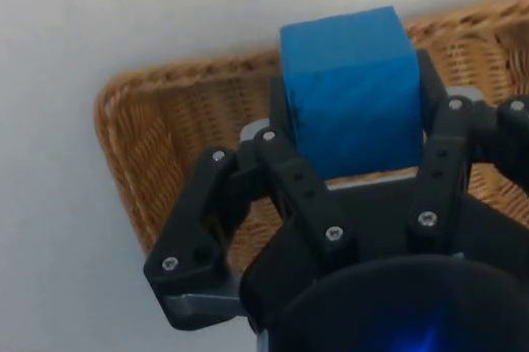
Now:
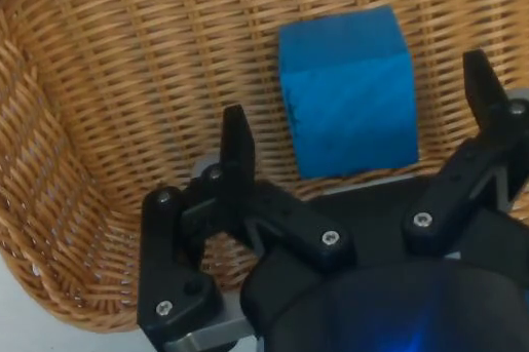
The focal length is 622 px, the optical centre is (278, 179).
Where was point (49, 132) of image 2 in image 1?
[175, 174]
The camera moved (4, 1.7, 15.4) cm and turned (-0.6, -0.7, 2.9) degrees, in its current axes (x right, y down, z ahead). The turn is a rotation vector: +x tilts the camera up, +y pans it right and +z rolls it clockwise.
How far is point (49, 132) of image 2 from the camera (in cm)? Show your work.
Same point in image 1: (175, 174)
Lens distortion: small
Without the rotation = (175, 174) rotated by (0.6, 0.7, -2.9) degrees = (182, 173)
Shift in x = 182 - 49 = 133 px
Pixels from centre = 182 - 278 = -96 px
Depth = (focal length · move right - pixels from centre · move ahead) / shift = (622 · 4 - (-96) · 15.4) / 133 = (2488 - (-1478.4)) / 133 = 3966.4 / 133 = 29.8 cm
